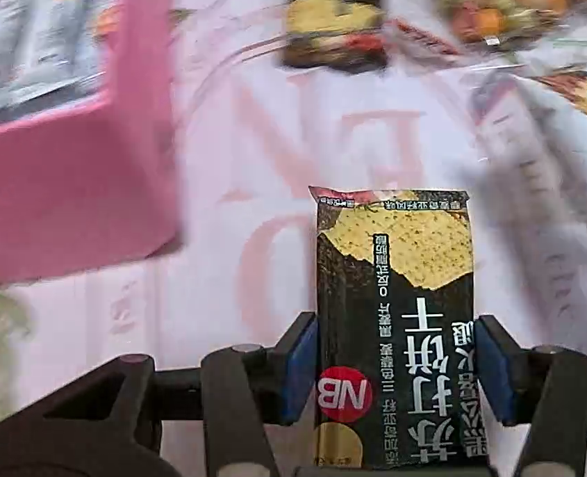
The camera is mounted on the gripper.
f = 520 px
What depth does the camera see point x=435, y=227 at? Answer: Roughly 168 mm
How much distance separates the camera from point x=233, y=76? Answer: Roughly 271 mm
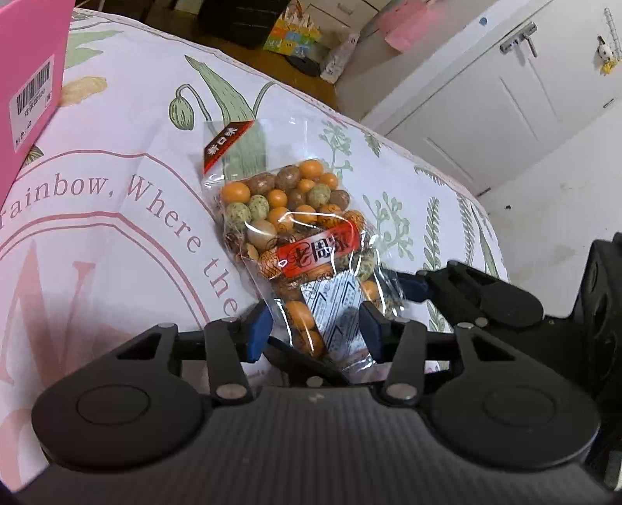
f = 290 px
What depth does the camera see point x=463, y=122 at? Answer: Roughly 1176 mm
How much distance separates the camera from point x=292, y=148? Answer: Roughly 251 mm
